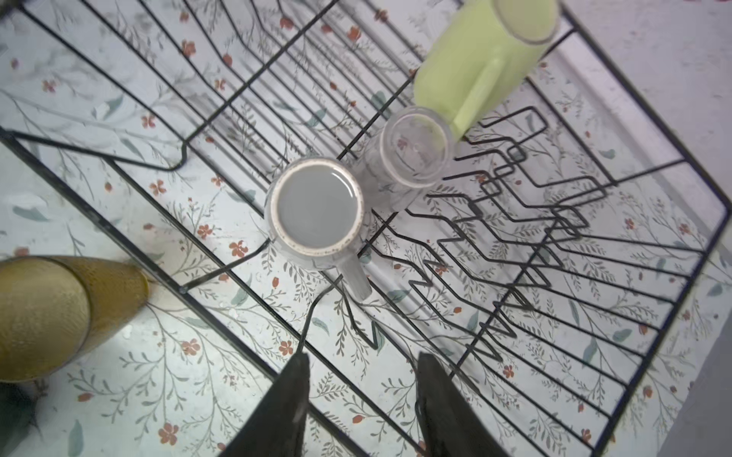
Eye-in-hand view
How far is the grey mug at (318, 206) beyond where the jaws currently end, along the gripper axis? Use centimetres. Reply in plain English.
Measured along the approach axis, the fingertips are short of the grey mug at (318, 206) by 7.6 cm.
How far is it from the fingertips to the lime-green mug at (475, 59)? Use centimetres. Reply in plain English.
The separation between the fingertips and the lime-green mug at (475, 59) measures 21.2 cm.
Does the direction the gripper faces take it within 3 cm of the grey mug at (318, 206)?
nope
